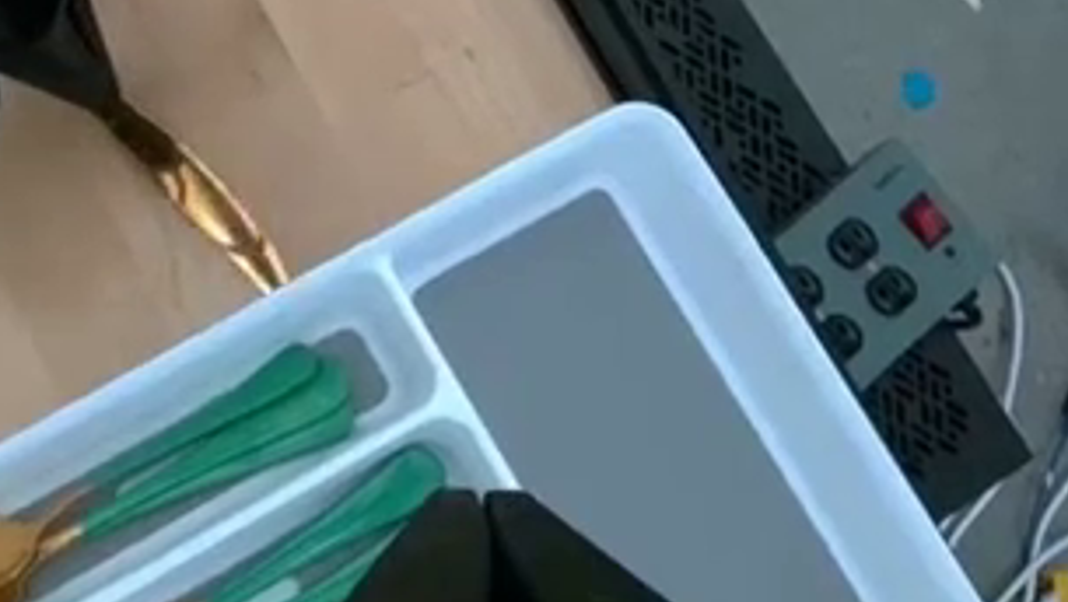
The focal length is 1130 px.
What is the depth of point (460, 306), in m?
0.44
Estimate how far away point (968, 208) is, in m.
1.46
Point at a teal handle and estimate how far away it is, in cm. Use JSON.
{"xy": [292, 428], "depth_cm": 41.8}
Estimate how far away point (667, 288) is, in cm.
45.4
